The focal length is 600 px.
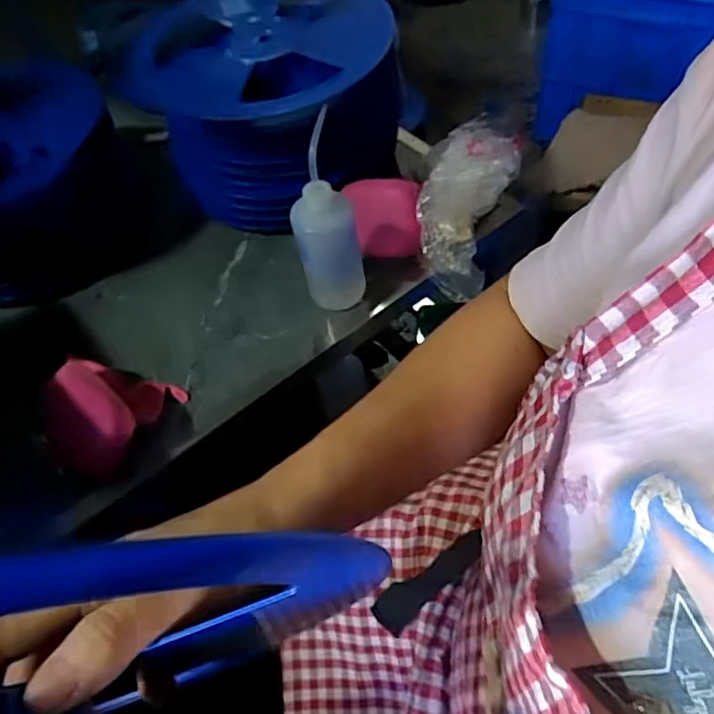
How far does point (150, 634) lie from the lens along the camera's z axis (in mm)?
195

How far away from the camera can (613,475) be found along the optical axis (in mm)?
216

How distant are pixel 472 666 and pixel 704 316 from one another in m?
0.252

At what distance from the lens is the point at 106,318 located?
84.8 centimetres

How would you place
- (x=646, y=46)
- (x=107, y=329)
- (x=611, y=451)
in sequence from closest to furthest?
(x=611, y=451) → (x=107, y=329) → (x=646, y=46)

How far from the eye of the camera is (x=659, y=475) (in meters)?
0.199

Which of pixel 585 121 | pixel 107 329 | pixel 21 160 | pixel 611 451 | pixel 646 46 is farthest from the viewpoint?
pixel 646 46

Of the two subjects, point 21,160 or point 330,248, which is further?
point 21,160

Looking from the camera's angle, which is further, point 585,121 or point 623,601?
point 585,121

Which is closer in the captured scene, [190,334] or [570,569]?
[570,569]

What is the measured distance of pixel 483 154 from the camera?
2.592ft

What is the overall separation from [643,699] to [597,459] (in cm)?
8.0

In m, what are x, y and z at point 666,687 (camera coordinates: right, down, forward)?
(0.098, 0.105, 0.182)

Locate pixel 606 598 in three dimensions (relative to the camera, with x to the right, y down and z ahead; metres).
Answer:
(0.086, 0.083, 0.199)

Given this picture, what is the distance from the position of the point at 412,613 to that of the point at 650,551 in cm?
32.2

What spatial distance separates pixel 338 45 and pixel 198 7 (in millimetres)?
207

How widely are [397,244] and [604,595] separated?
61.7 cm

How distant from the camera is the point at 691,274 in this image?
199mm

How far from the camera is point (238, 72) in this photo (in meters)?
0.723

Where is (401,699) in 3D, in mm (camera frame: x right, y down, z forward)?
(32, 242, 415)

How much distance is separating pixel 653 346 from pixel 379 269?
59.6cm

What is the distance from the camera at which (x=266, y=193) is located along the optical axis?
2.612ft

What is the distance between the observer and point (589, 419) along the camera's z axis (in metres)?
0.227
